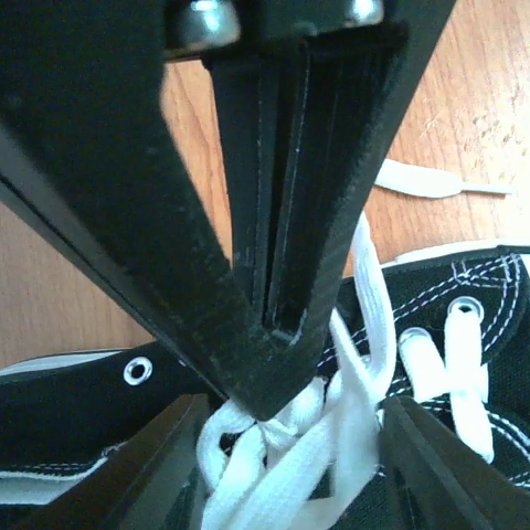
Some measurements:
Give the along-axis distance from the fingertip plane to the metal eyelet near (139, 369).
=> approximately 3 cm
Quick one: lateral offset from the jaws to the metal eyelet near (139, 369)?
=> left 5 cm
